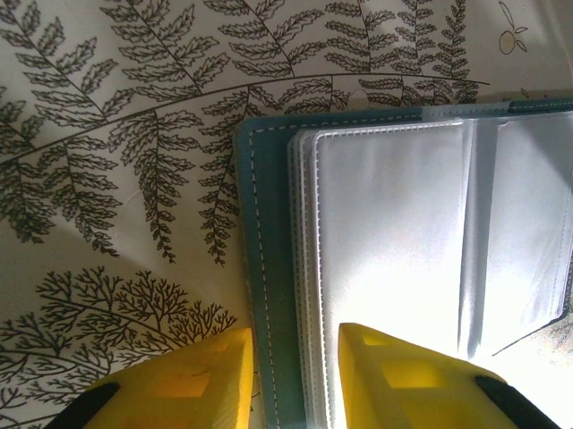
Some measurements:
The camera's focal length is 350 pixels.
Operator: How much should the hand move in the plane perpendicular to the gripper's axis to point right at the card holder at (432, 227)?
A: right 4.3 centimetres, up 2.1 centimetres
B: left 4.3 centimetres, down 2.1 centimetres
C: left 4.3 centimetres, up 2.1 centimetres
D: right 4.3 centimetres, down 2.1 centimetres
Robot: A
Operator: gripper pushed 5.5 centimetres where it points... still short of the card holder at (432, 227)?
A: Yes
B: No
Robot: B
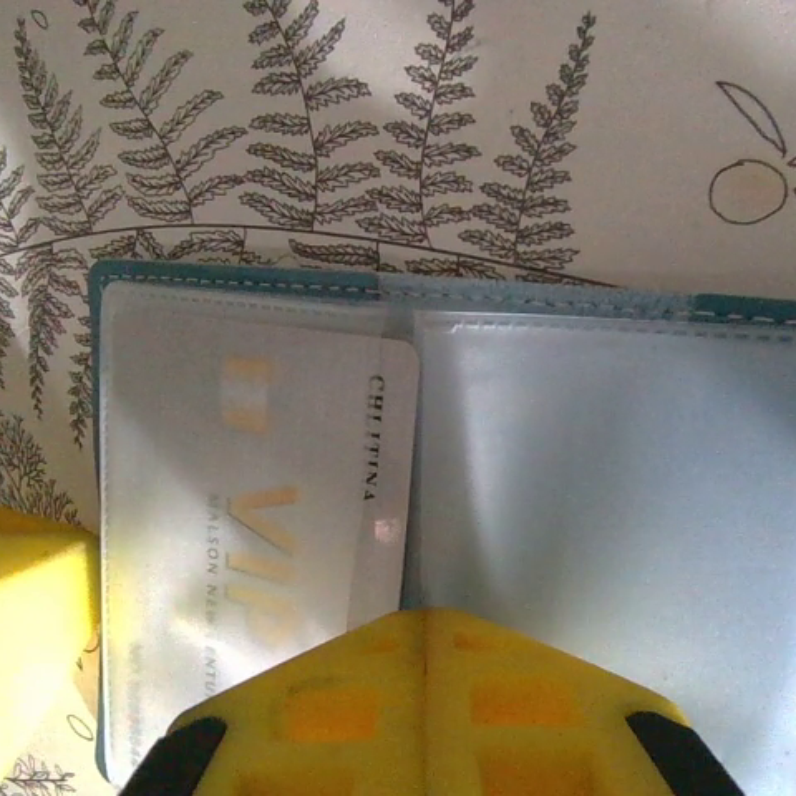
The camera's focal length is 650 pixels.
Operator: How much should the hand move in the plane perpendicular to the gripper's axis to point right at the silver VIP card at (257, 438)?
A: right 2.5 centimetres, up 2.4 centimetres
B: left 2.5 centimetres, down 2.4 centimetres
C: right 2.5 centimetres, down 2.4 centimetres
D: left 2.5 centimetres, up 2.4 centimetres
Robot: D
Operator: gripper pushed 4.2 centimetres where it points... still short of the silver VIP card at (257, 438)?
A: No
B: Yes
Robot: A
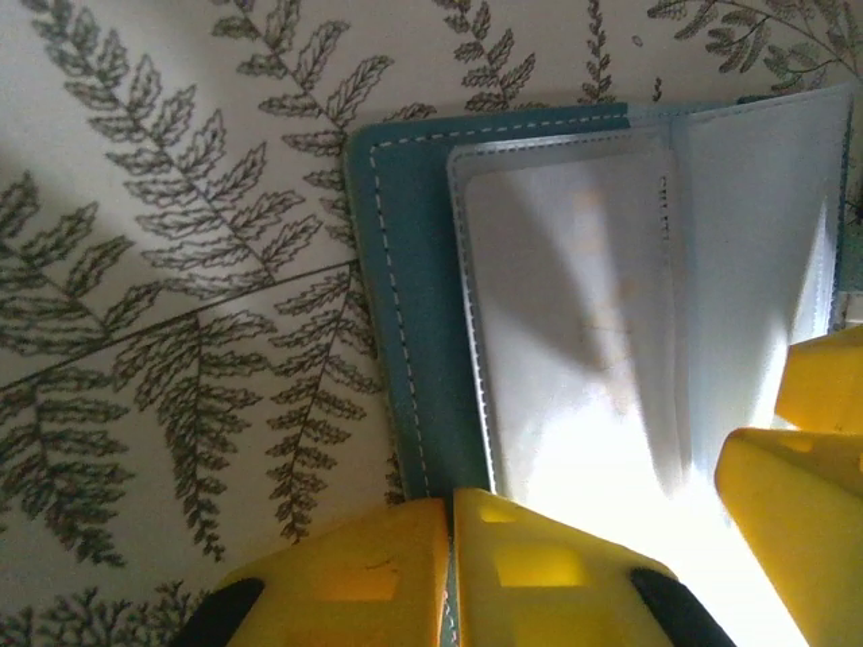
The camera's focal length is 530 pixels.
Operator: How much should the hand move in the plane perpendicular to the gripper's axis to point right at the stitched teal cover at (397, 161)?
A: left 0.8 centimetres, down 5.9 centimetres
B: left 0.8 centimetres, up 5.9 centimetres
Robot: B
